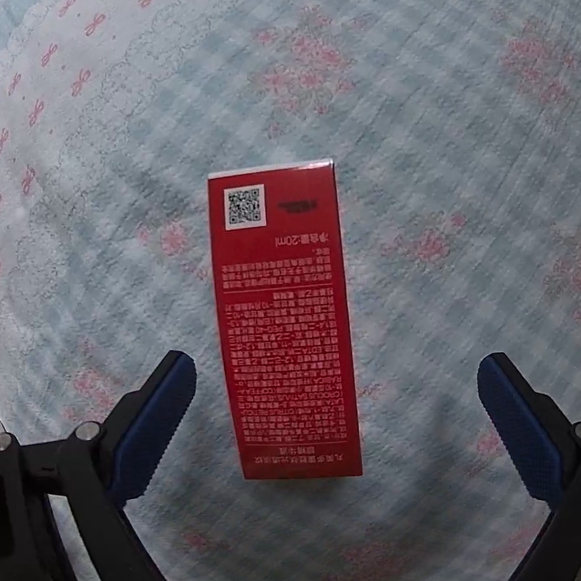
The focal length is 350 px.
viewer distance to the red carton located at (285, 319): 0.104 m
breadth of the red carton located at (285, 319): 0.041 m
